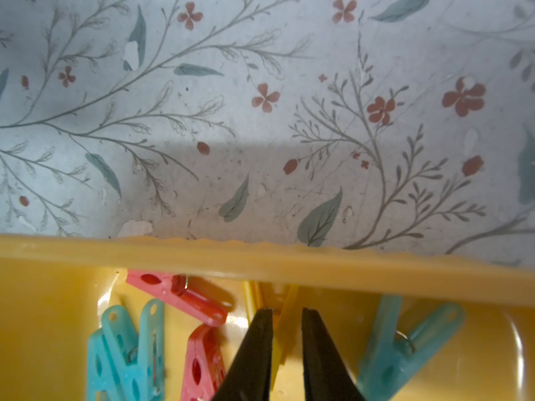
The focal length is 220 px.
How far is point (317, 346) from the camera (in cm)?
7.3
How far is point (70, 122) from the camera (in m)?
0.140
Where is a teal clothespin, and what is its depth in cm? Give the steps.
Position in the image: (125, 373)
Edge pixels: (88, 350), (163, 350)
Size in the image = 163 - 88 = 75 px
Actual size ≈ 3.9 cm
Distance from the camera = focal length * actual size / size in the image = 220 * 3.9 / 75 = 11.4 cm
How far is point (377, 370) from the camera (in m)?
0.096
